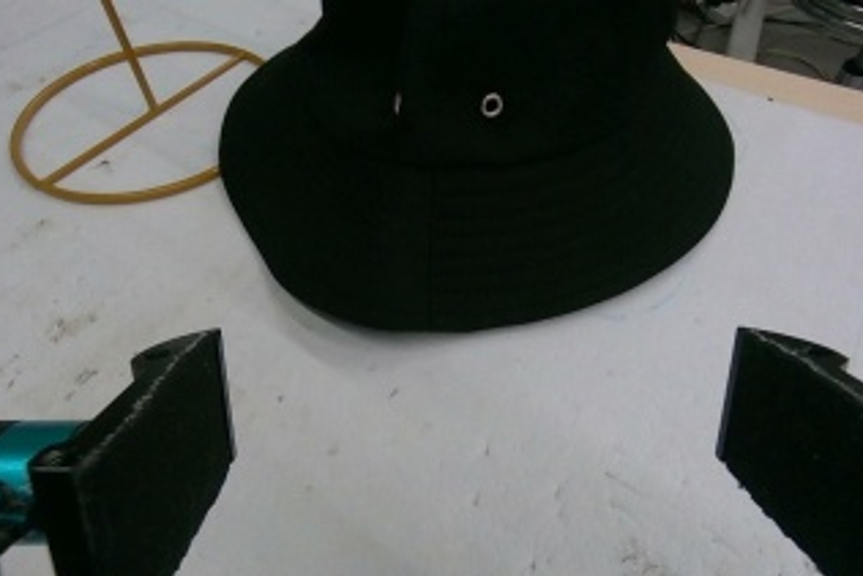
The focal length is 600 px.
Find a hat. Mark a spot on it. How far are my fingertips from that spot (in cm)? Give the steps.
Where the fingertips would meet: at (459, 361), depth ~ 11.2 cm
Hat: at (476, 165), depth ~ 23.2 cm
Forward = object depth - fingertip depth = 23.2 - 11.2 = 12.0 cm
Right of the fingertips ~ 1.6 cm
Down from the fingertips ~ -7.0 cm
Straight-line distance = sqrt(forward**2 + right**2 + down**2) = sqrt(12.0**2 + 1.6**2 + (-7.0)**2) = 14.0 cm
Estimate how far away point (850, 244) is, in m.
0.27
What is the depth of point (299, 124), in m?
0.28
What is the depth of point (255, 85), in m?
0.33
